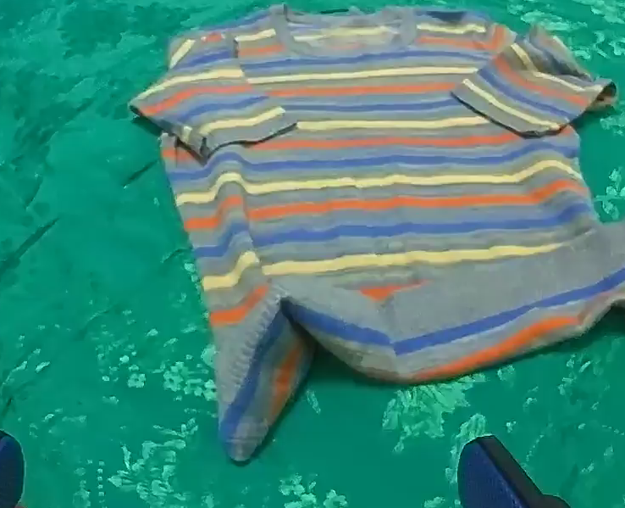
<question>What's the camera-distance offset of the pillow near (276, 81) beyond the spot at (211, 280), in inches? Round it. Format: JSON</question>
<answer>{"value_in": null}</answer>
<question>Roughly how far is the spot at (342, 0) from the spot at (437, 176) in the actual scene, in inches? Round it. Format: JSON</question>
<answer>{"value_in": 12}</answer>
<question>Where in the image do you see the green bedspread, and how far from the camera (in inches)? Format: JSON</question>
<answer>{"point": [42, 202], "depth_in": 15}</answer>
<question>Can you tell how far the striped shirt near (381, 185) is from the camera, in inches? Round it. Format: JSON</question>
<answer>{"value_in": 15}</answer>
